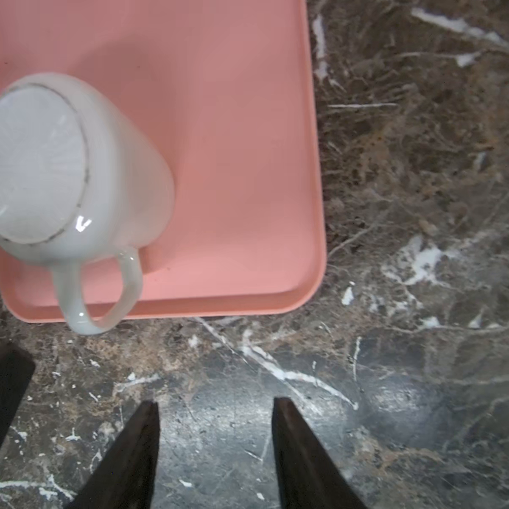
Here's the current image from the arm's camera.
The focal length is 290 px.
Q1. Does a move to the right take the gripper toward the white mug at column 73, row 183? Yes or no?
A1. no

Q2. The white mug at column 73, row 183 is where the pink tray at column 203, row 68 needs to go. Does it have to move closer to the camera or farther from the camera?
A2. closer

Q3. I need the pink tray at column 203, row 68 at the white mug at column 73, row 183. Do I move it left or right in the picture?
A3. left

